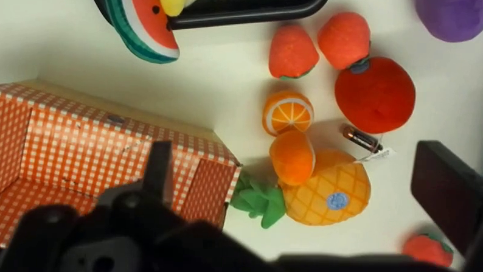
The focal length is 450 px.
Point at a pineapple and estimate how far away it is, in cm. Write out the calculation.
Pixel: (325, 201)
Opposite edges: (284, 198), (367, 176)
Span in pixels = √((367 − 284)² + (198 − 176)²) = 86 px
Actual span ≈ 9.2 cm
Depth = focal length × actual span ÷ span in pixels = 450 × 9.2 ÷ 86 = 48.1 cm
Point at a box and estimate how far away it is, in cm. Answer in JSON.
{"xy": [58, 144], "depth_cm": 54.6}
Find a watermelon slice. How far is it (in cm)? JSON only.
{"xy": [136, 13], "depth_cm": 41.6}
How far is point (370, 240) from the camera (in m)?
0.595
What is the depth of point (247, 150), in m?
0.544
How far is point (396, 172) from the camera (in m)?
0.557
